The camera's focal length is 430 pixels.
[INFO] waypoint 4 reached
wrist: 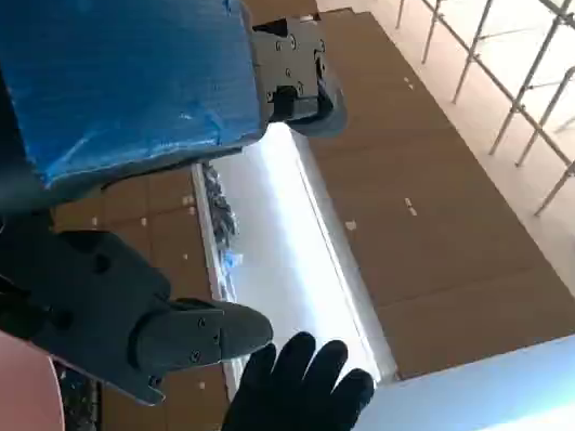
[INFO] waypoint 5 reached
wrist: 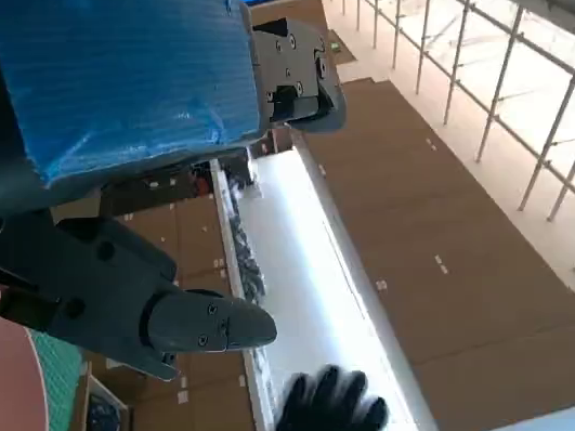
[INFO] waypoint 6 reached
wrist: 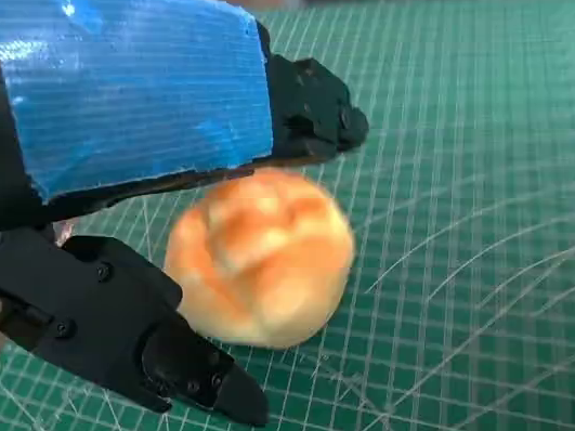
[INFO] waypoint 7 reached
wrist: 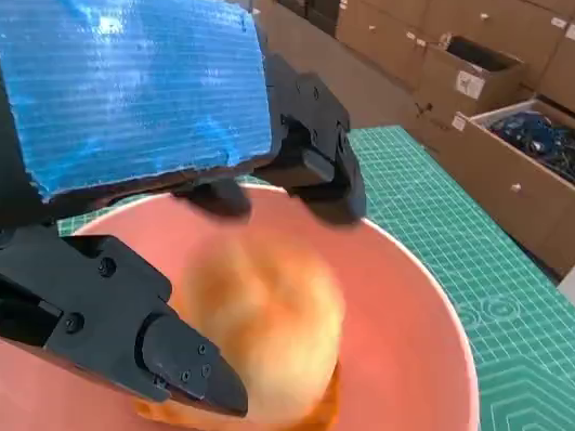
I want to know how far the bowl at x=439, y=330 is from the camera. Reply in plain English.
The bowl at x=439, y=330 sits about 0.2 meters away.
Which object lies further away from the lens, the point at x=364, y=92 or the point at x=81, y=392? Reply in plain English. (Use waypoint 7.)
I'd go with the point at x=364, y=92.
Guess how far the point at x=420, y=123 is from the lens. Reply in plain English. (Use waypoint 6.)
It's 0.2 meters away.
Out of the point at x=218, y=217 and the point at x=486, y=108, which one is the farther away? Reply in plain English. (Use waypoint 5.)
The farther one is the point at x=486, y=108.
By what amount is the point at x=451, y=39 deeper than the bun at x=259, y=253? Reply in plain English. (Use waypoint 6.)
Looks like 0.1 meters.
